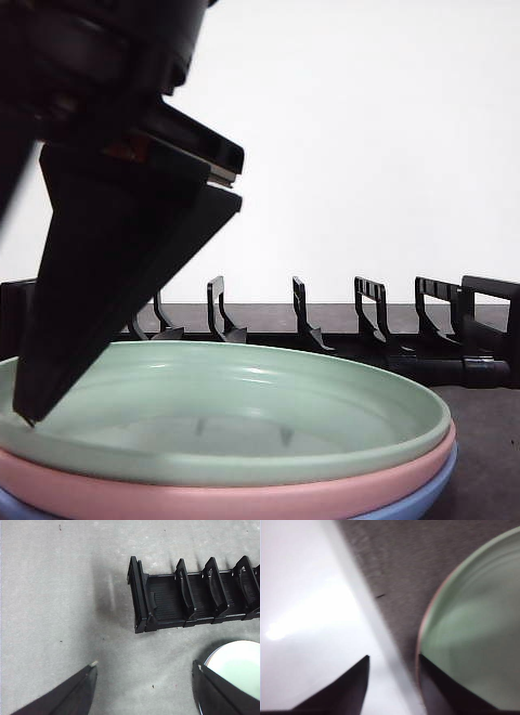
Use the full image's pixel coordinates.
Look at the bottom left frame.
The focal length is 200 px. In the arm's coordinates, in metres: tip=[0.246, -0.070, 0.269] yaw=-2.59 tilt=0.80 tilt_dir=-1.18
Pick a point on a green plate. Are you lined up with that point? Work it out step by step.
Green plate: pixel (248, 667)
Spot straight below the gripper: (124, 695)
Gap right in the image ≈ 0.247 m
Gap up in the image ≈ 0.052 m
Image right, in the arm's axes = (cos(yaw), sin(yaw)) = (cos(-2.59), sin(-2.59)) = (-0.852, -0.524)
Image up, in the arm's axes = (-sin(yaw), cos(yaw)) = (0.524, -0.852)
Move = gap right · image right + gap up · image up = 0.247 · (-0.852, -0.524) + 0.052 · (0.524, -0.852) = (-0.183, -0.174) m
Target = tip + move = (0.246, -0.070) + (-0.183, -0.174) = (0.063, -0.244) m
Length of the move = √((-0.183)² + (-0.174)²) = 0.253 m
Lined up (within 0.02 m)? 0.253 ≥ 0.02, so no
